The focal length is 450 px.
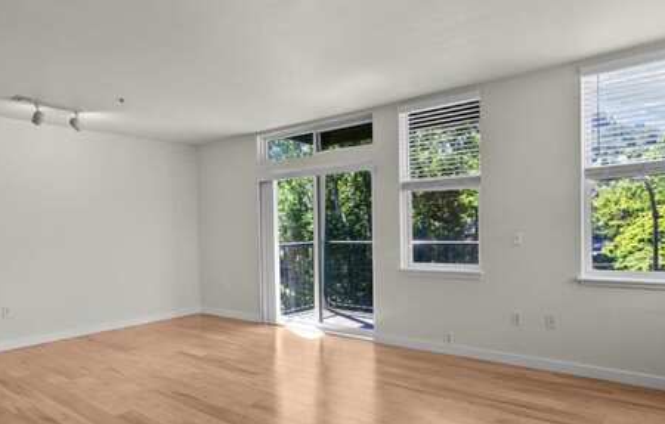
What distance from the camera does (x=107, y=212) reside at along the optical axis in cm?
577

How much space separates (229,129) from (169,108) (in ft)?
3.98

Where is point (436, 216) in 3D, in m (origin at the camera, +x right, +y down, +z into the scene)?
(1.06, 0.05, 4.74)

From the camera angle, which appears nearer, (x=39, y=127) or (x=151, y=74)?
(x=151, y=74)

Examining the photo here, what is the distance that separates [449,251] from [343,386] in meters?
1.83

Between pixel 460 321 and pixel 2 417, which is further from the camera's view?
pixel 460 321

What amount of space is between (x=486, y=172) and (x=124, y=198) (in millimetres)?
4572

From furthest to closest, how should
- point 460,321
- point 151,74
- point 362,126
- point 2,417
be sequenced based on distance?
point 362,126 > point 460,321 > point 151,74 > point 2,417

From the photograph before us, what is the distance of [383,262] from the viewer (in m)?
4.99

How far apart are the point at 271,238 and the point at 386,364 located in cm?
261

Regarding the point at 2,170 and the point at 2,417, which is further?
the point at 2,170

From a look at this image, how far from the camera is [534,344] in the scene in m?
4.09

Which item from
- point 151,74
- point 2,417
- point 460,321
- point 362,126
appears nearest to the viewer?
point 2,417

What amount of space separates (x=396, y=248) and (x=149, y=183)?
3.66 meters

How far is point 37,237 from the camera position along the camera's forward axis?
505 cm

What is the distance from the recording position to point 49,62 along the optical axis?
3405 millimetres

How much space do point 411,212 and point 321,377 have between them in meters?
2.03

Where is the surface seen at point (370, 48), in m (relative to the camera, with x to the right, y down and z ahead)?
(0.27, -1.21, 3.45)

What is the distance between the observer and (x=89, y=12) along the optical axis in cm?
269

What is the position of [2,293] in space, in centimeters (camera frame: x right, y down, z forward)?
(-367, 90, 470)

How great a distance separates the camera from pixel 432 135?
4.79 m

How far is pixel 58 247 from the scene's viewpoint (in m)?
5.23

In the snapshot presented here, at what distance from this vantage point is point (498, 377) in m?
3.82
